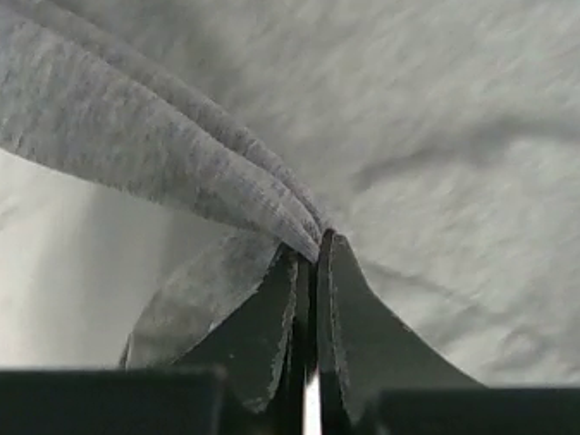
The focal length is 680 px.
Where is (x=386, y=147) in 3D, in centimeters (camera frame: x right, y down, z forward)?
(3.7, -2.7, 25.4)

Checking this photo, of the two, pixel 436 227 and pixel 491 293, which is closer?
pixel 436 227

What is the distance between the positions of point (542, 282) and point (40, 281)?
0.698 feet

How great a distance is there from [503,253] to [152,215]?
0.153 metres

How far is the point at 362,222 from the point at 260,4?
91 mm

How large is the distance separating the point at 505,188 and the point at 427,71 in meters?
0.065

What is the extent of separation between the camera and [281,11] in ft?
0.731

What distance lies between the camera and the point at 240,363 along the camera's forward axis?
8.3cm

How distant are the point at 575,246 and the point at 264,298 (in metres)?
0.240

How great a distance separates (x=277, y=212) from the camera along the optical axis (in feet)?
0.529

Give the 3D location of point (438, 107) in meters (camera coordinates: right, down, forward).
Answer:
(0.057, -0.043, 0.256)

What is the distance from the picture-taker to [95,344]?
0.235 m

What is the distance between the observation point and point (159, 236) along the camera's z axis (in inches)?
9.11

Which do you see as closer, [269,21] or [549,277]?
[269,21]

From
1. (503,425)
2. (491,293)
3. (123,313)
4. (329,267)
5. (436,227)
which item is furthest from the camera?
(491,293)

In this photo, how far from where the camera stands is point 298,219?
0.521ft

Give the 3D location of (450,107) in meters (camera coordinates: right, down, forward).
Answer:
(0.063, -0.043, 0.258)

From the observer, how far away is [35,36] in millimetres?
184

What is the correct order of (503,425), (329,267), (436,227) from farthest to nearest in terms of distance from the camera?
1. (436,227)
2. (329,267)
3. (503,425)

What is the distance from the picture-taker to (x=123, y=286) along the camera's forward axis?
232mm

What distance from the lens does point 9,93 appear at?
0.184 m

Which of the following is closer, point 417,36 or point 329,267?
point 329,267
